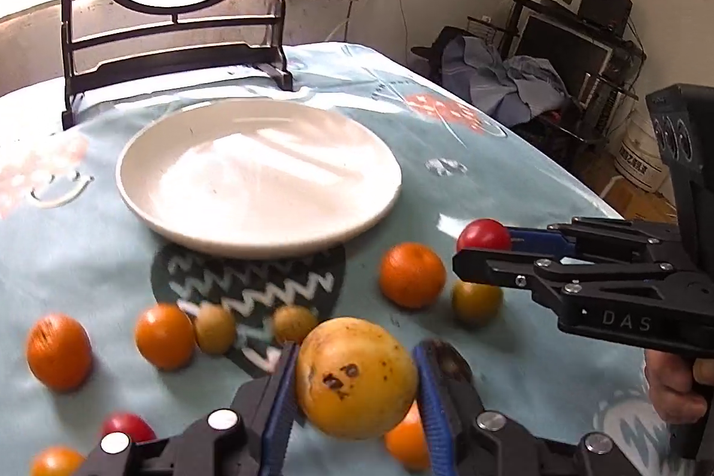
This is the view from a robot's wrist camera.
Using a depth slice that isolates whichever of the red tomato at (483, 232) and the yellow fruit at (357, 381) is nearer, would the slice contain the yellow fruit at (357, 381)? yes
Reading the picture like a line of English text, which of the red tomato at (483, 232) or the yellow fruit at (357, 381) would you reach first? the yellow fruit
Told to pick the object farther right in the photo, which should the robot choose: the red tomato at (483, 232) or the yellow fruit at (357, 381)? the red tomato
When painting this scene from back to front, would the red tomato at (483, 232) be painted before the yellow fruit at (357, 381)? yes
